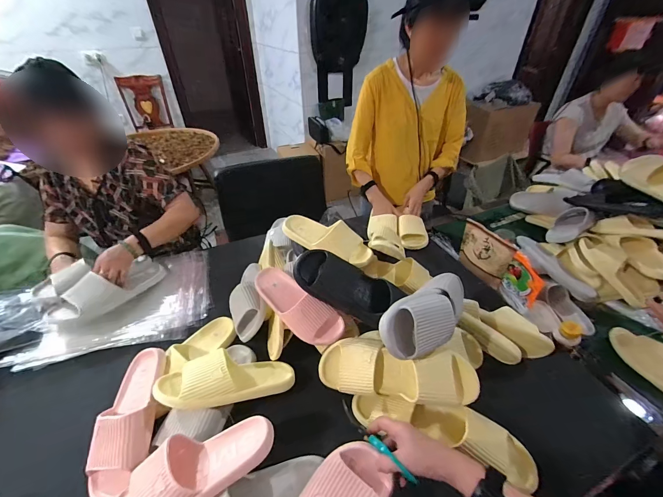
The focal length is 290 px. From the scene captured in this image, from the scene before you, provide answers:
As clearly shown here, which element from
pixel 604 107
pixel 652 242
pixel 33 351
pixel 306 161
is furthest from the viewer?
pixel 604 107

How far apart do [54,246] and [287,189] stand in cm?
88.8

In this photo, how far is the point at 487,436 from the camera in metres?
0.495

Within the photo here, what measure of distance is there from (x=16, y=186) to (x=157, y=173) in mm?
1714

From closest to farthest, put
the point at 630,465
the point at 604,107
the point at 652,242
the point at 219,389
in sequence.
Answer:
the point at 219,389 → the point at 630,465 → the point at 652,242 → the point at 604,107

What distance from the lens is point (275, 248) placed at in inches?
35.38

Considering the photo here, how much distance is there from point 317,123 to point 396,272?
7.329 feet

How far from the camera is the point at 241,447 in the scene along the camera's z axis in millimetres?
492

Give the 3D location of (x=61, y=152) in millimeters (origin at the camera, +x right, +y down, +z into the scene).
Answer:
(-878, -313, 952)

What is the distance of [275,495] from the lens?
0.494m

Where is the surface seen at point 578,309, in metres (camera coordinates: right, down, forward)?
(0.778, 0.193, 0.921)

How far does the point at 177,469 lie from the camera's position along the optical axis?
0.454m

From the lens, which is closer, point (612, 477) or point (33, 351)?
point (612, 477)

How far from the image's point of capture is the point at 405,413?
1.809ft

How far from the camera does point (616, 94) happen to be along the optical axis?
6.339 feet

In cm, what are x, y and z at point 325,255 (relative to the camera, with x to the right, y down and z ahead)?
(-1.2, 1.5, 63.8)

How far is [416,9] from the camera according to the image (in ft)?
2.964

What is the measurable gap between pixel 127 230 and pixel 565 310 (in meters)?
1.501

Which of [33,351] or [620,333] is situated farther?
[620,333]

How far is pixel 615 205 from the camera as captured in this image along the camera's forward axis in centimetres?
99.7

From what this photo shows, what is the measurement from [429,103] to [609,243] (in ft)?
2.652

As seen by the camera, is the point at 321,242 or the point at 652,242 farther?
the point at 652,242

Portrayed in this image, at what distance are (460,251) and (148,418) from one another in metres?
0.989
